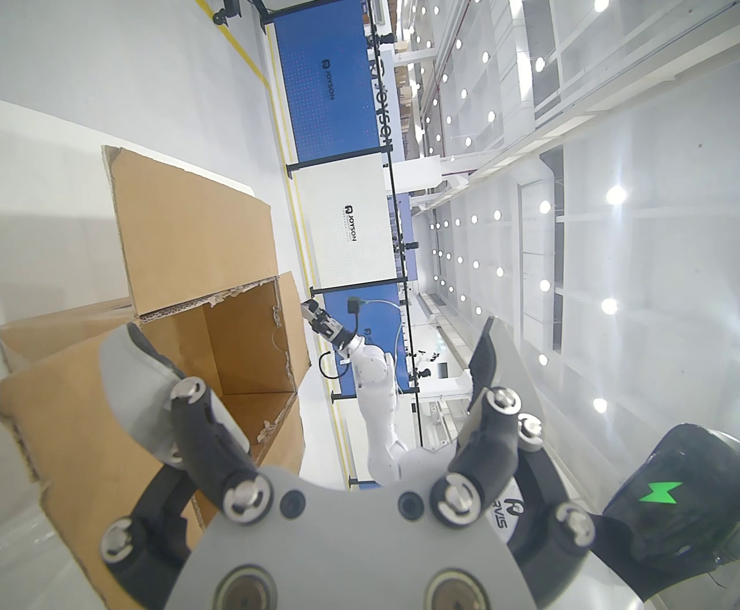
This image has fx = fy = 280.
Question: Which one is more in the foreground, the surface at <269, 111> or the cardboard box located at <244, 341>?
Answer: It's the cardboard box located at <244, 341>.

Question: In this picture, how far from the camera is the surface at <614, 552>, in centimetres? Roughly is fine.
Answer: It's roughly 35cm from the lens.

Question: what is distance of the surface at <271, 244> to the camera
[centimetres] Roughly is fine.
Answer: About 45cm.

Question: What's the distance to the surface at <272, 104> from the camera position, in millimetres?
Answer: I'd estimate 2787mm.

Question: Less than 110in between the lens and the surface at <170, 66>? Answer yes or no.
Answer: yes

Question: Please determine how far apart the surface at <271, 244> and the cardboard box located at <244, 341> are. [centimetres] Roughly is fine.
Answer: roughly 19cm

